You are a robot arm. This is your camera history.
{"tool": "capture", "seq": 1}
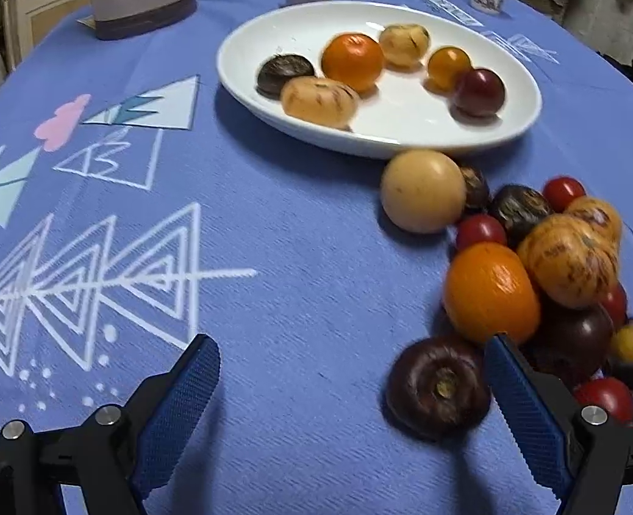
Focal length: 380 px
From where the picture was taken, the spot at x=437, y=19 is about 31.8 cm away.
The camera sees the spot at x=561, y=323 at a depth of 12.6 cm.
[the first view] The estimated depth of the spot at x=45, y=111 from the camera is 27.7 cm.
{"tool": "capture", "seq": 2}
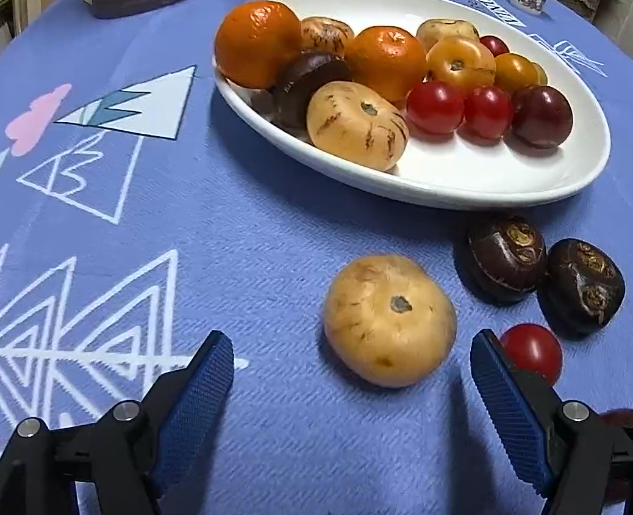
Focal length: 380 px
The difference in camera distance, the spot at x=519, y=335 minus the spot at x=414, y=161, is -6.6 cm.
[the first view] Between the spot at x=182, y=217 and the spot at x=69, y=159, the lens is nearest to the spot at x=182, y=217.
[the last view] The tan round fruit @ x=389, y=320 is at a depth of 10.9 cm.
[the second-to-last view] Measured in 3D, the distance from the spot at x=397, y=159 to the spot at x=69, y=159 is 23.5 cm.
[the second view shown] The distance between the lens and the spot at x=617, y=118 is 24.9 cm.
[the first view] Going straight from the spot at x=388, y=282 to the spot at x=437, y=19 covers 30.7 cm.
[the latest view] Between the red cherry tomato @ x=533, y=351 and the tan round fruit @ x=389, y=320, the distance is 5.3 cm.
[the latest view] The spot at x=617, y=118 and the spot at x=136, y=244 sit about 39.2 cm from each other.
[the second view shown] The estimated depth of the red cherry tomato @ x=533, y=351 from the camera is 11.0 cm.
